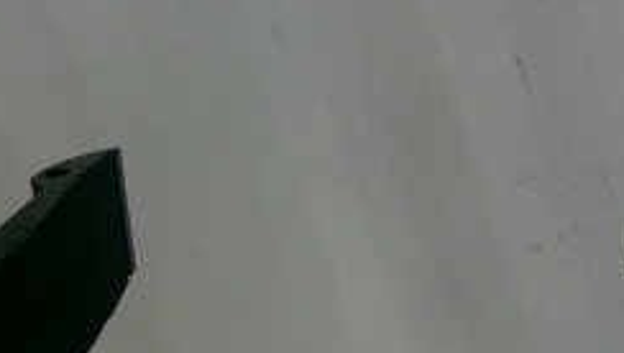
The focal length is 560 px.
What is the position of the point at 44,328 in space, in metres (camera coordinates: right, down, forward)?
(-0.034, 0.019, 0.073)

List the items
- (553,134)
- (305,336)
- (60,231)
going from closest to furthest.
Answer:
(60,231)
(553,134)
(305,336)

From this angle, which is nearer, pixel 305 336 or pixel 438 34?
pixel 438 34

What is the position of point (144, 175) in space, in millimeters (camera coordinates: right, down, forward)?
(-68, -1, 229)

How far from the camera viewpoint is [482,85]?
0.206m

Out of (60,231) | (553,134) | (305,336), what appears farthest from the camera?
(305,336)

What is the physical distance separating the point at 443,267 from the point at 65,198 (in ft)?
0.540

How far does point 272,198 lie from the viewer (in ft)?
0.730

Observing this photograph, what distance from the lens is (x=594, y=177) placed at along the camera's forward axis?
8.04 inches

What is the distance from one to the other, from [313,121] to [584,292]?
12.1 cm

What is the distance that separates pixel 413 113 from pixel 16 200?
0.170 m

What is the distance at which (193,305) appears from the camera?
9.16 inches

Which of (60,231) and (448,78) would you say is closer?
(60,231)

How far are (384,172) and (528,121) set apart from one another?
0.057 m

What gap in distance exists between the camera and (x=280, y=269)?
225mm

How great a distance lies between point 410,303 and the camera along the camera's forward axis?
219 mm

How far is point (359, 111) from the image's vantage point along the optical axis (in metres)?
0.213

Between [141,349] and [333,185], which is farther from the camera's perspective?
[141,349]

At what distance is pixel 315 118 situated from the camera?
0.216m

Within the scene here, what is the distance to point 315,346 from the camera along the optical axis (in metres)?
0.227

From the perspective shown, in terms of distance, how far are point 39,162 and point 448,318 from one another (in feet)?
0.588

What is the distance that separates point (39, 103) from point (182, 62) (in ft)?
0.214

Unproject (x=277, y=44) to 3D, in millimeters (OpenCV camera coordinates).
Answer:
(-13, -52, 215)
